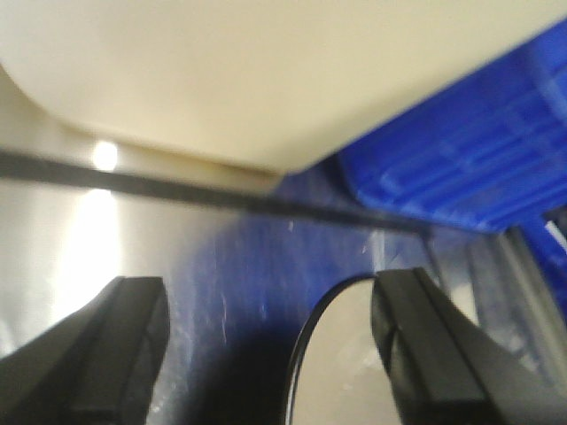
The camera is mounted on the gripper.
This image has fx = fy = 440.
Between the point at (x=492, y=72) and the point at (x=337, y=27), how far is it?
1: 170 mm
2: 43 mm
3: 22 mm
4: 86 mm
1
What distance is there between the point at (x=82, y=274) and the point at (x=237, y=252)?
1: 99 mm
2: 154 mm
1
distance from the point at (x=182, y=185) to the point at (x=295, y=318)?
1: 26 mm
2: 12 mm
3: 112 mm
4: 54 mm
3
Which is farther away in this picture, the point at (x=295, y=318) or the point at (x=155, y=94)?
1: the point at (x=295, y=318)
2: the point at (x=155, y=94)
1
